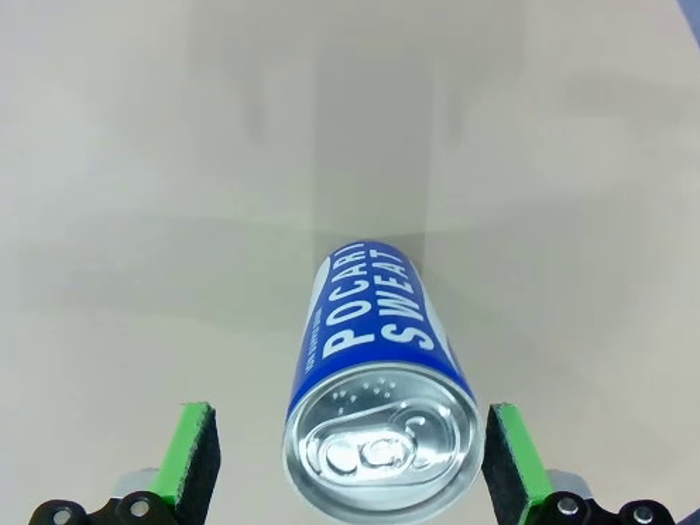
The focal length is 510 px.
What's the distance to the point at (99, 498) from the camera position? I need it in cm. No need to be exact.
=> 29 centimeters
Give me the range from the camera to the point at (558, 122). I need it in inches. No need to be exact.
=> 9 inches
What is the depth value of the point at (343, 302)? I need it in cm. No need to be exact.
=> 16 centimeters
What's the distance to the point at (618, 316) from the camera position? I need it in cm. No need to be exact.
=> 25 centimeters
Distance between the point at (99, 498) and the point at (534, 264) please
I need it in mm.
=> 308 millimeters
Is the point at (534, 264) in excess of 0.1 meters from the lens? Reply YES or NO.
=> YES
